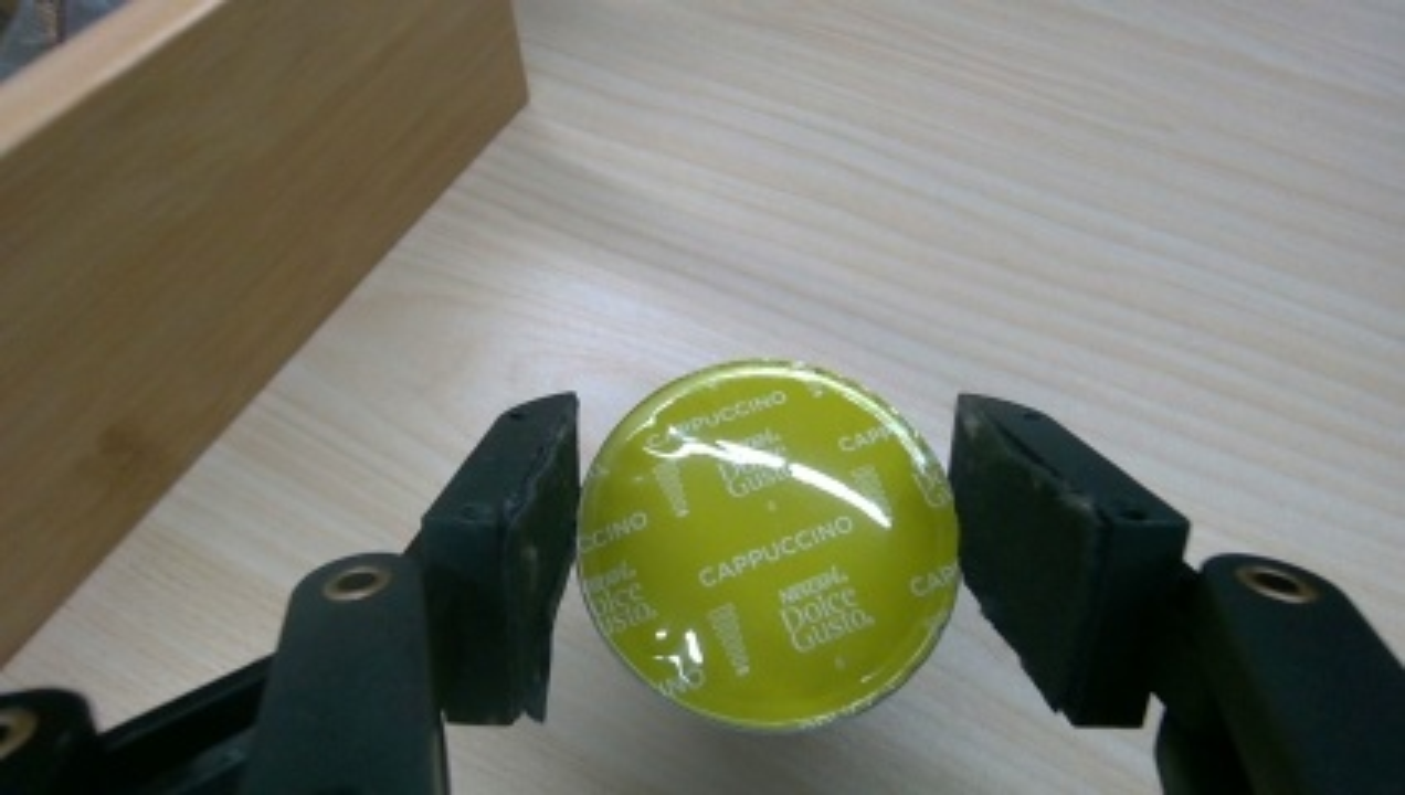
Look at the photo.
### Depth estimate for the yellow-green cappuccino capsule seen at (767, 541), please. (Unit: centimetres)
Roughly 8.6 cm.

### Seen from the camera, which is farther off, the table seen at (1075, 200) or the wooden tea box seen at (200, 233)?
Looks like the table.

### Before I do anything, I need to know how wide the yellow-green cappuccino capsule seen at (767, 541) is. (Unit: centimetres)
Probably around 4.6 cm.

